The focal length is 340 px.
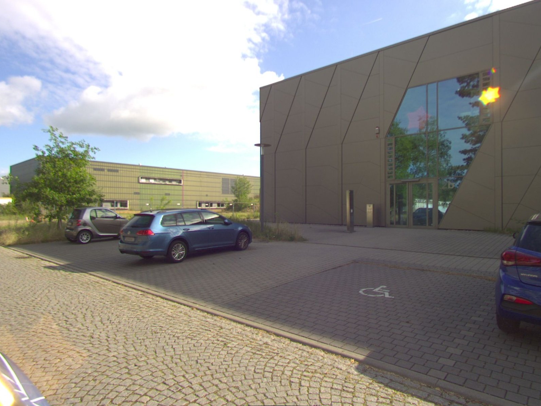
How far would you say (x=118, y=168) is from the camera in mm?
71226

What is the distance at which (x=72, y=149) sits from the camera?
58.0ft

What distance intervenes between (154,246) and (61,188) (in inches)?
451

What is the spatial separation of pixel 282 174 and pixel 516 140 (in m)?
13.6

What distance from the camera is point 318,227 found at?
2024cm

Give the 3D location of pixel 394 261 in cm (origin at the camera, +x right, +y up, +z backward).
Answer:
(328, -148, -880)

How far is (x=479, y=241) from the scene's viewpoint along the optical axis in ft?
40.0

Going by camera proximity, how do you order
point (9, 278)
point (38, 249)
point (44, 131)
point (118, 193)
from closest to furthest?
point (9, 278) → point (38, 249) → point (44, 131) → point (118, 193)

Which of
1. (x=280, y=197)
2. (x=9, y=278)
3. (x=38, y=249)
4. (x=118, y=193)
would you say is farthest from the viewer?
(x=118, y=193)

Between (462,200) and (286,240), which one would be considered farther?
(462,200)

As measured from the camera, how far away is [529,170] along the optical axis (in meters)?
14.4

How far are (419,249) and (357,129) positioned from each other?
10.7m

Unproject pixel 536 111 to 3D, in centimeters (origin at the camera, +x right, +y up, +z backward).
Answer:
(1144, 381, -1425)

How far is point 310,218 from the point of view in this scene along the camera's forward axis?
72.2 feet

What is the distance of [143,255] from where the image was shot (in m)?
8.94

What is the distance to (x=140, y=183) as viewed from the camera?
74549 mm

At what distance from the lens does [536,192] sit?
46.6ft

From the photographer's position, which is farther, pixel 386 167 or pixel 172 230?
pixel 386 167

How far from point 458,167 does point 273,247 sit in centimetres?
3082

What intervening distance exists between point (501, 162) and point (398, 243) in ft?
23.5

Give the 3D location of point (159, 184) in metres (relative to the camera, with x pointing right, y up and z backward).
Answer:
(-25.30, 4.04, -77.81)

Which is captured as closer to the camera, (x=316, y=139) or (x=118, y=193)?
(x=316, y=139)

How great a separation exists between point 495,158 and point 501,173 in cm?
72
